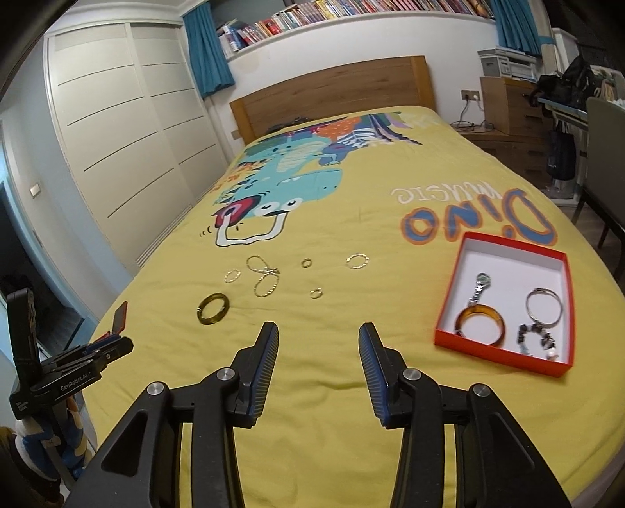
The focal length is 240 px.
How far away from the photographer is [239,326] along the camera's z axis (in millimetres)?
393

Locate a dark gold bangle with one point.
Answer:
(213, 308)

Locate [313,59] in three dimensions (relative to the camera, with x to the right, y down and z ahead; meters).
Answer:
(-0.036, -1.525, 1.282)

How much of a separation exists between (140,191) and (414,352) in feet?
4.877

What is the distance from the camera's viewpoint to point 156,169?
116.3 cm

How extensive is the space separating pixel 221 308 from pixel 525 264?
56.2cm

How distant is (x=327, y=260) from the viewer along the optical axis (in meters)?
0.448

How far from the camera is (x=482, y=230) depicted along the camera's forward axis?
0.375m

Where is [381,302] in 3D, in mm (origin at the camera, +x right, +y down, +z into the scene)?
(93, 53, 344)

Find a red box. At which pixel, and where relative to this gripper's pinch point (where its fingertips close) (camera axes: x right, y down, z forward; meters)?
(449, 300), offset (0.179, 0.010, 0.165)

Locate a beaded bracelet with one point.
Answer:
(537, 339)

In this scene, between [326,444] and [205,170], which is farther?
[205,170]

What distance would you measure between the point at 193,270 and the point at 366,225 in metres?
0.455

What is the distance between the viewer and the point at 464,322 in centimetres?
27.4

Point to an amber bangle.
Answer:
(480, 319)

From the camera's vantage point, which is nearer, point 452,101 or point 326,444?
point 326,444

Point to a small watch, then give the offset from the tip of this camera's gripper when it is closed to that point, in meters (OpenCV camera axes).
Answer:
(480, 288), offset (0.241, -0.003, 0.172)

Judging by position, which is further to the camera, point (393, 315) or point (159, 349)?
point (159, 349)

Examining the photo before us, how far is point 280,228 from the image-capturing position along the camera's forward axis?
1.939 ft

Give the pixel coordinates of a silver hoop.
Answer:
(544, 307)

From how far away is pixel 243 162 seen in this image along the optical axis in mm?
1389

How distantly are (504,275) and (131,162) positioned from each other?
1628 millimetres

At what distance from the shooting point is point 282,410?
0.857 feet
